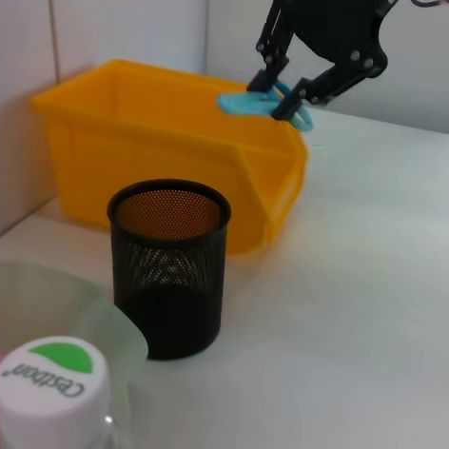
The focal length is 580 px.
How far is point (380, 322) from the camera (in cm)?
46.8
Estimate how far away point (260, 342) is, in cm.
43.7
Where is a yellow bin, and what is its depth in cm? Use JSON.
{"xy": [129, 123], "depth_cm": 47.0}
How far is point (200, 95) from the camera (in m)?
0.581
